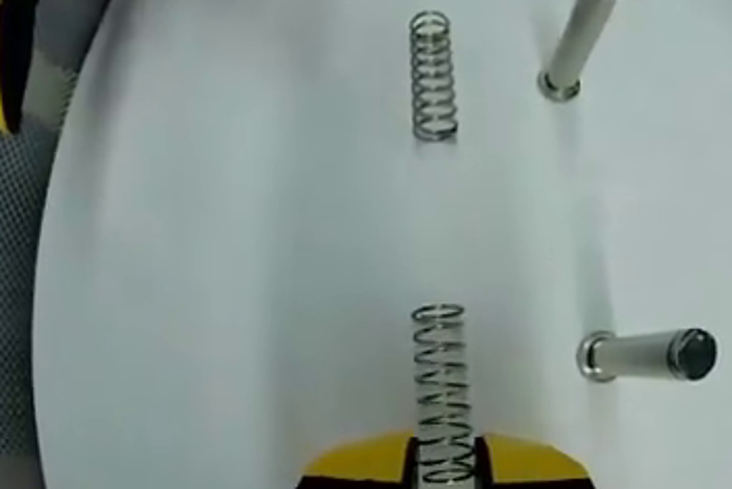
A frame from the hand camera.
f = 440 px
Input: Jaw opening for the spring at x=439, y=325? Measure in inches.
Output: 0.6 in.
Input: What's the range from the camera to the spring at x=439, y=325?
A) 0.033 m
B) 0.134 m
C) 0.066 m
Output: B)
